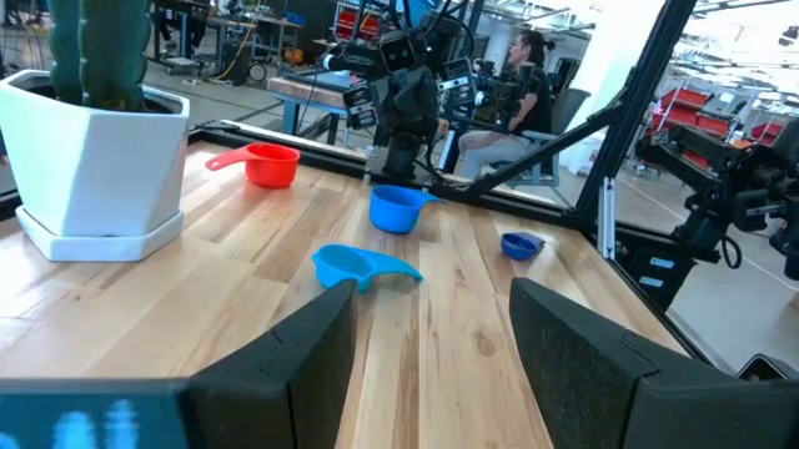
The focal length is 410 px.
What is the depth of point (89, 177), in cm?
32.5
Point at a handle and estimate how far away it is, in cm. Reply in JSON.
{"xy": [240, 155], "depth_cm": 58.4}
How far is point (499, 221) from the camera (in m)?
0.718
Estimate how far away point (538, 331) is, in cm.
8.9
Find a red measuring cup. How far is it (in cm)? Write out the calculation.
Pixel: (272, 160)
Edges: (222, 154), (295, 172)
Size in pixels = √((295 − 222)² + (172 − 154)²) = 75 px
Actual size ≈ 10.5 cm
Distance from the camera = focal length × actual size / size in pixels = 410 × 10.5 / 75 = 57.4 cm
